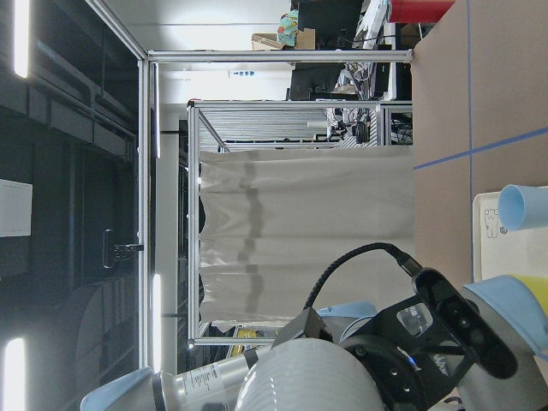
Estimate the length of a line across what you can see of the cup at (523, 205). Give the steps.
Real size ≈ 6.7 cm
Endpoints: (523, 186), (523, 229)
Size in the image = 229 − 186 = 43 px
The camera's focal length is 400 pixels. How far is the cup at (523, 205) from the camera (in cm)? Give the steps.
Distance = focal length × real size ÷ size in the image = 400 × 6.7 ÷ 43 = 62.3 cm
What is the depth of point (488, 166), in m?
0.875
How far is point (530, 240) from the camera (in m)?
0.728
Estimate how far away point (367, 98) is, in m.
2.161
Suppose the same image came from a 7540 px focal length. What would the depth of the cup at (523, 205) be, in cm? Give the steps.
Distance = focal length × real size ÷ size in the image = 7540 × 6.7 ÷ 43 = 1174.8 cm
